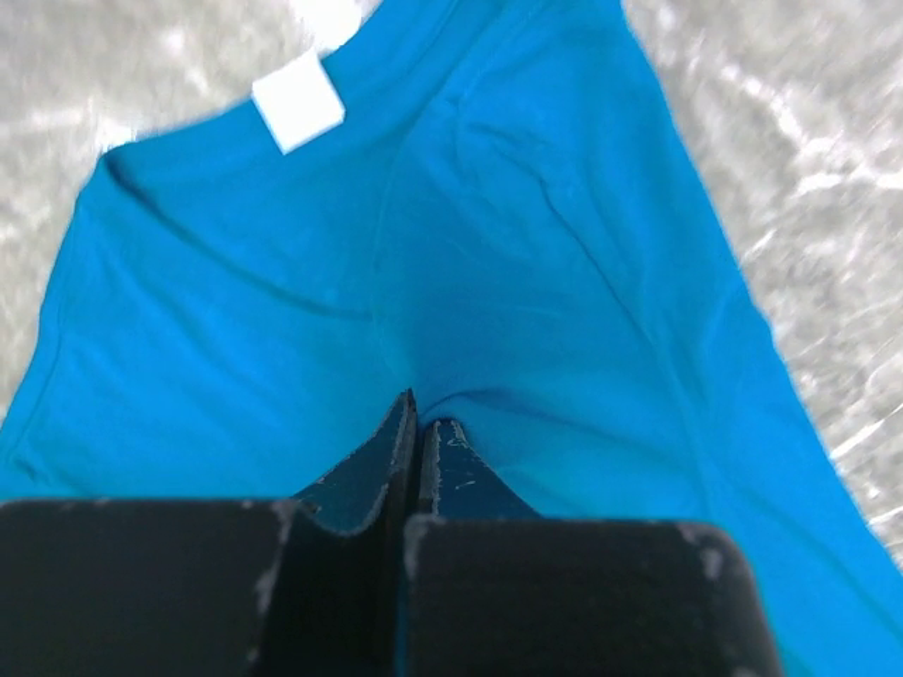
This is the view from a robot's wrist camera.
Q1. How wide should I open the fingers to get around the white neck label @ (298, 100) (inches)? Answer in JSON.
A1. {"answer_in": 1.1}

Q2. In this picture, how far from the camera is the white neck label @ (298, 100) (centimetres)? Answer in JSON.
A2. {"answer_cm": 20.7}

